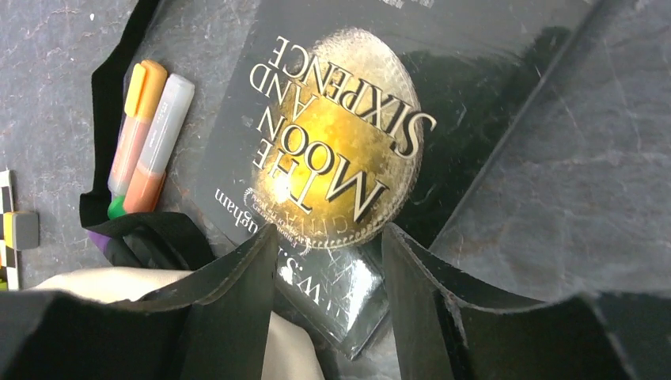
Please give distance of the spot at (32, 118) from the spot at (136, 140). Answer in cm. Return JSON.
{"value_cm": 26}
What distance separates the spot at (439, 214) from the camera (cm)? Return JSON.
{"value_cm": 15}
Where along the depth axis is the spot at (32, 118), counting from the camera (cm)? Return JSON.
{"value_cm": 41}
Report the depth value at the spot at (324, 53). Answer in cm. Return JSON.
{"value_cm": 17}
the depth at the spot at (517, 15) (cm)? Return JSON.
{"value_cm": 13}
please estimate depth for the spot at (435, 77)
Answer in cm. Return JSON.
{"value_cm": 14}
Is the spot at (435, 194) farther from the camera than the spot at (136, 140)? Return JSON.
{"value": false}
